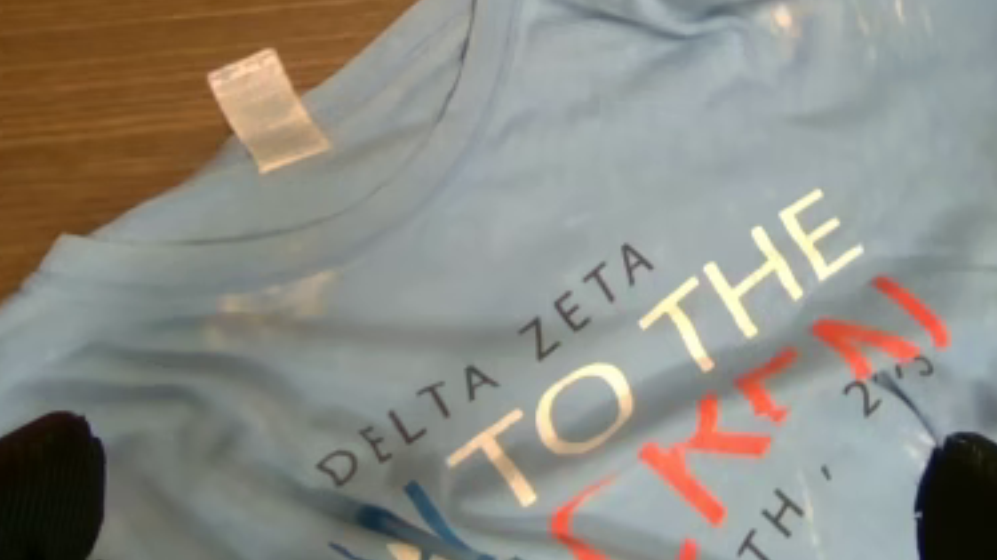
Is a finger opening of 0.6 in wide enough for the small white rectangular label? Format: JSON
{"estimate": false}
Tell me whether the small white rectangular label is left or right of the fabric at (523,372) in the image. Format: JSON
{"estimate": "left"}
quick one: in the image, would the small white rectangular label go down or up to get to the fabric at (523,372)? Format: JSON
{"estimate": "down"}
